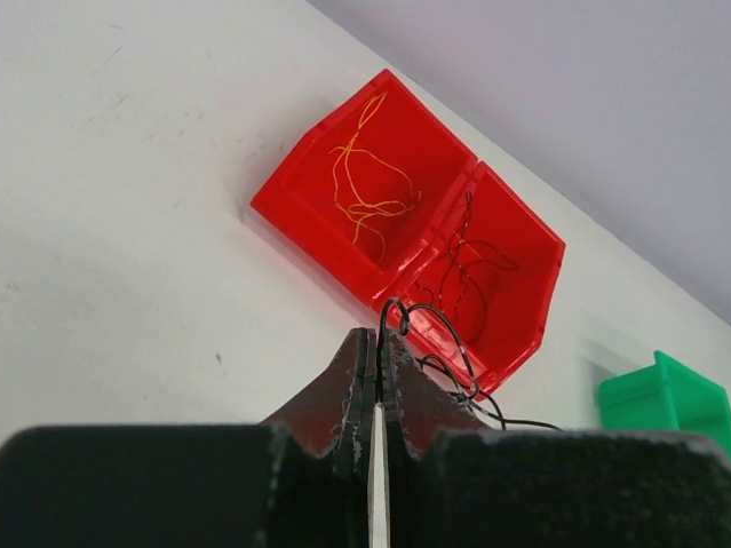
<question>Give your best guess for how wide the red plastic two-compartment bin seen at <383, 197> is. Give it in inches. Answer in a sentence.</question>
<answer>For the red plastic two-compartment bin seen at <383, 197>, the width is 9.3 in.</answer>
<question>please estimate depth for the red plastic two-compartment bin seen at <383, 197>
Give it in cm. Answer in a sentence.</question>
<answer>The camera is separated from the red plastic two-compartment bin seen at <383, 197> by 47.9 cm.</answer>
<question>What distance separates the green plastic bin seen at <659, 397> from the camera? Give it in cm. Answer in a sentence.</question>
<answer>The camera is separated from the green plastic bin seen at <659, 397> by 47.1 cm.</answer>
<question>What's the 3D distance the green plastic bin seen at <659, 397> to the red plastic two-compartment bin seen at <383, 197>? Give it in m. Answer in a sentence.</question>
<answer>The Euclidean distance from the green plastic bin seen at <659, 397> to the red plastic two-compartment bin seen at <383, 197> measures 0.326 m.</answer>
